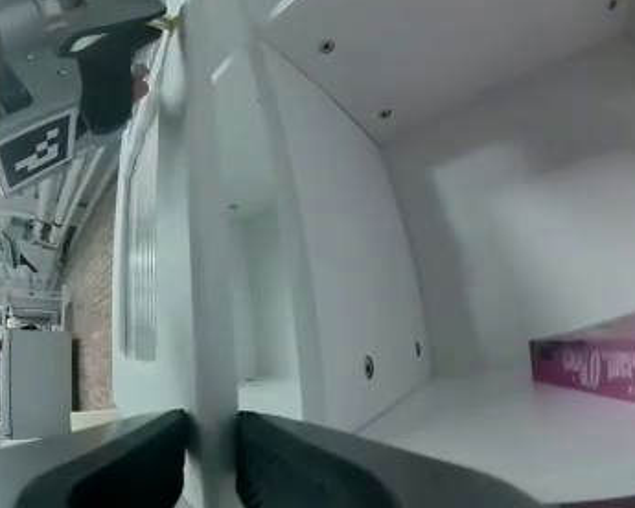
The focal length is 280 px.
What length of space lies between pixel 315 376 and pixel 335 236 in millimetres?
93

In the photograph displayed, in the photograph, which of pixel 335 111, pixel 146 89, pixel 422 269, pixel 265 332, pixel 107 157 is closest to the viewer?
pixel 146 89

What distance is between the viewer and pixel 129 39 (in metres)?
0.152

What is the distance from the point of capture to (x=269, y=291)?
0.465m

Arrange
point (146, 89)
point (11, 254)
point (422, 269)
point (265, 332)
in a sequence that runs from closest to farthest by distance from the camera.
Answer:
point (146, 89), point (422, 269), point (265, 332), point (11, 254)

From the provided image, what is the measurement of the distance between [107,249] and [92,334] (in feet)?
2.008

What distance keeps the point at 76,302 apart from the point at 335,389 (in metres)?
2.725

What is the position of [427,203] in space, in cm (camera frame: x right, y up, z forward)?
(13.9, 6.3, 36.2)

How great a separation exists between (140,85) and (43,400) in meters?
2.458

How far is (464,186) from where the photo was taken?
340 mm

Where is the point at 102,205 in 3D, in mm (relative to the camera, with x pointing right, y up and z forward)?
(-1506, 396, 1586)

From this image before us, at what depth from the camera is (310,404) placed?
129mm

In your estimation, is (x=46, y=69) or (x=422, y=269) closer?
(x=46, y=69)

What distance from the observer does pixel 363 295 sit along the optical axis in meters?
0.203

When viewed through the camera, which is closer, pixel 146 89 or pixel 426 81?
pixel 146 89

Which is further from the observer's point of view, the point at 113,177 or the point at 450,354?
the point at 113,177

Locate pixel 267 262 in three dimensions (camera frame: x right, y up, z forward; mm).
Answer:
(-84, -14, 479)

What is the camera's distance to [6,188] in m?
0.091

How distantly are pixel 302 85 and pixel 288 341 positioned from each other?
34.5cm

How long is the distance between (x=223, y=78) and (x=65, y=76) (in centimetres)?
17.3

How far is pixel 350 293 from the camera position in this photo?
0.607 ft

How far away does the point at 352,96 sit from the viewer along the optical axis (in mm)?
308

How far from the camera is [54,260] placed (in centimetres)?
247.7
